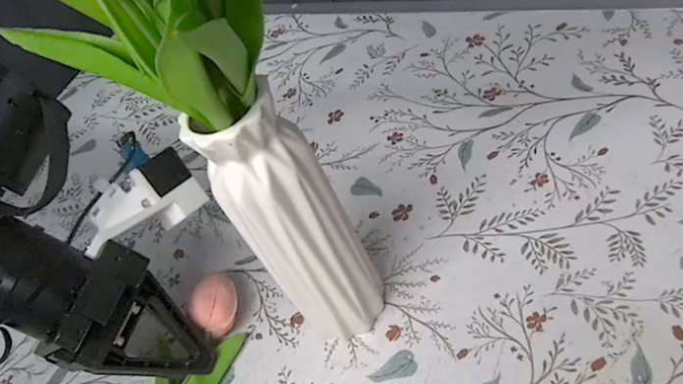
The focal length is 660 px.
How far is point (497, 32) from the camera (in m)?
0.62
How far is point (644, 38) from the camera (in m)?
0.56
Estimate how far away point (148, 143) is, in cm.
68.1
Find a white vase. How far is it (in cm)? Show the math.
Pixel: (268, 182)
Edge pixels: (244, 240), (333, 190)
Apparent size = sqrt((333 - 244)^2 + (240 - 190)^2) = 102 px
Real size: about 5.7 cm
Depth = focal length * real size / apparent size = 660 * 5.7 / 102 = 36.9 cm
